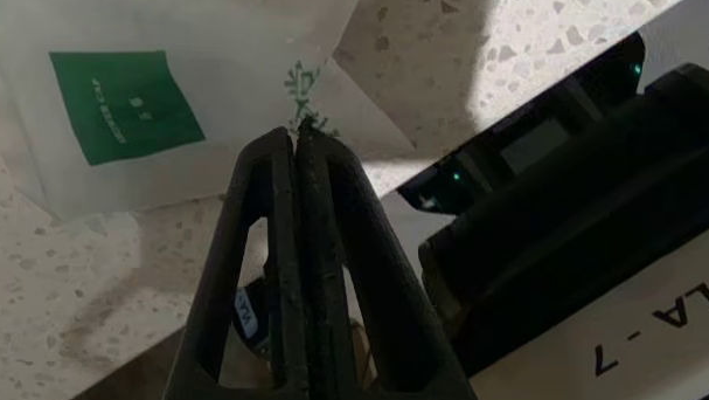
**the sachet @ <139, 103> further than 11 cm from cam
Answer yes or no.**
yes

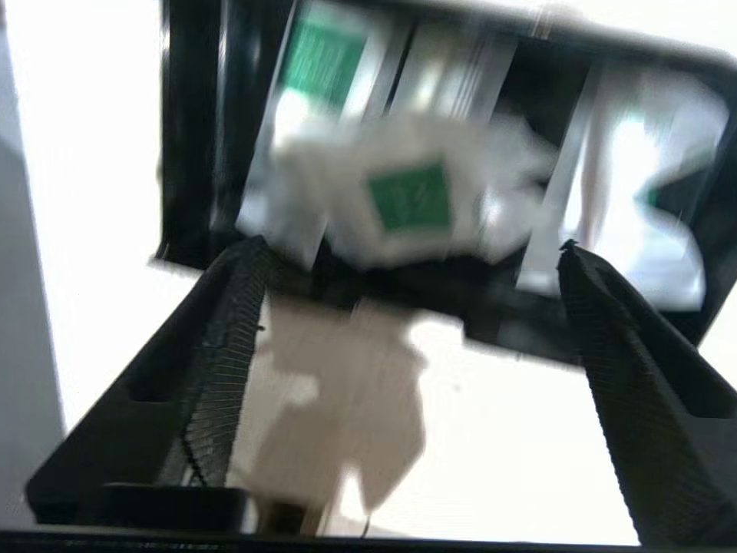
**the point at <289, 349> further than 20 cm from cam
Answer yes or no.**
yes

